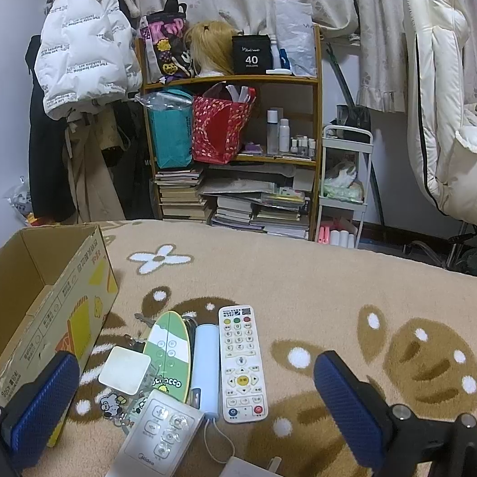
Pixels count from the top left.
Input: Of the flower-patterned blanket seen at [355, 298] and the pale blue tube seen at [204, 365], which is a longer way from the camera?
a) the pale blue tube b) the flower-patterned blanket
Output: b
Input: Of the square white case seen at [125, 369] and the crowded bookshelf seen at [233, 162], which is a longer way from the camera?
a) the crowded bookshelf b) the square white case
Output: a
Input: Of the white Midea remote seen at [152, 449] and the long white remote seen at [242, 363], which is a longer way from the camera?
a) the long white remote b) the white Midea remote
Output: a
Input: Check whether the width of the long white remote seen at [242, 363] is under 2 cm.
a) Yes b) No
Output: b
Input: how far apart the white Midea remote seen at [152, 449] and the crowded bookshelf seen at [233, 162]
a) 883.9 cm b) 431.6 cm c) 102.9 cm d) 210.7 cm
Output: c
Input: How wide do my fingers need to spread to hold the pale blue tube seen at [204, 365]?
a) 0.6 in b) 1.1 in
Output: b
